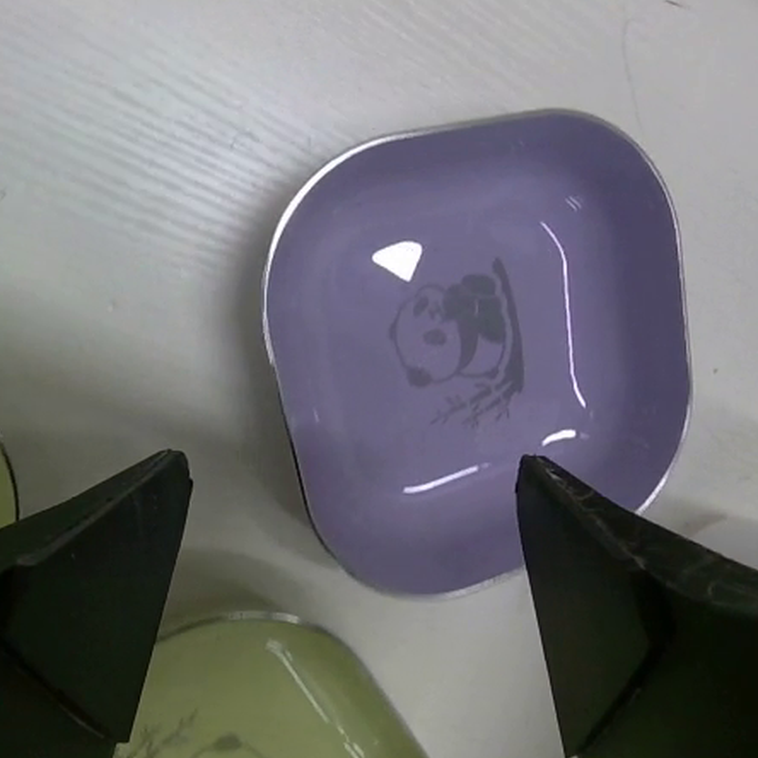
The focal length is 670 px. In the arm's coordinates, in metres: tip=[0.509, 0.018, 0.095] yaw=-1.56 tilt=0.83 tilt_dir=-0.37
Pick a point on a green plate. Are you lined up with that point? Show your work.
Green plate: at (258, 707)
Spot straight below the gripper: (282, 424)
Offset right in the image ~ -0.007 m
Offset up in the image ~ -0.104 m
Image right, in the arm's axes = (cos(yaw), sin(yaw)) = (cos(-1.56), sin(-1.56)) = (0.011, -1.000)
Image up, in the arm's axes = (-sin(yaw), cos(yaw)) = (1.000, 0.011)
Move = offset right * image right + offset up * image up = -0.007 * (0.011, -1.000) + (-0.104) * (1.000, 0.011) = (-0.104, 0.006) m
New position = tip + move = (0.509, 0.018) + (-0.104, 0.006) = (0.405, 0.024) m
Length of the move = sqrt((-0.104)**2 + 0.006**2) = 0.104 m
Lined up (within 0.02 m)? 0.104 >= 0.02, so no
